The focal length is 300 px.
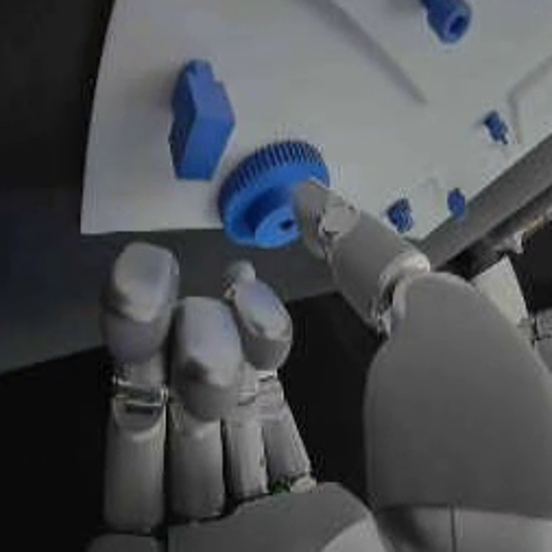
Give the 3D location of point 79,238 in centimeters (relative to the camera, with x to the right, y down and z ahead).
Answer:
(-9.7, -1.7, 12.9)

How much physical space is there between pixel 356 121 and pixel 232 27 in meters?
0.079

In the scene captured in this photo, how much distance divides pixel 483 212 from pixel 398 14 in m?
0.487

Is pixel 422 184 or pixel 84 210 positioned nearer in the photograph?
pixel 84 210

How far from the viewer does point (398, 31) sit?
0.086 m

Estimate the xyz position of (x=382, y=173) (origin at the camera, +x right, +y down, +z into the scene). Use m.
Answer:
(0.073, -0.058, 0.192)

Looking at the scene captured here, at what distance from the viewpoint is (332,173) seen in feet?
0.556

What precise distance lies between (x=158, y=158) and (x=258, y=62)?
0.048 m

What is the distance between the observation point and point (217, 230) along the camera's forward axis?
0.179m

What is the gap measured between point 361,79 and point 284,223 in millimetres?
68

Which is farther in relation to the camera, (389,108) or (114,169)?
(389,108)

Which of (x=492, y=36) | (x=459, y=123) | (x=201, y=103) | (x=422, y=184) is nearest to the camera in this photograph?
(x=201, y=103)

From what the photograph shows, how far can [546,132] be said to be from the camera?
0.219 m

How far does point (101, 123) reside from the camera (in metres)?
0.086

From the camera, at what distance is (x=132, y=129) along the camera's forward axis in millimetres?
94

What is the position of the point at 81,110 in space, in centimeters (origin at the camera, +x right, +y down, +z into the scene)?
(-6.6, -4.6, 8.4)

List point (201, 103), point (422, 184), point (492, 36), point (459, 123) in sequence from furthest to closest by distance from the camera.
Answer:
point (422, 184)
point (459, 123)
point (492, 36)
point (201, 103)

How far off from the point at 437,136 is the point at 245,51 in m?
0.146

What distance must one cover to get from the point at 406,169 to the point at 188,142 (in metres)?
0.172

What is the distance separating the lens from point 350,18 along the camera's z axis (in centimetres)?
8.8

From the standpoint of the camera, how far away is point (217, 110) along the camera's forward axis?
0.076 m

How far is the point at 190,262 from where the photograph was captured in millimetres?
195

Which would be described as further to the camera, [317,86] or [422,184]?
[422,184]
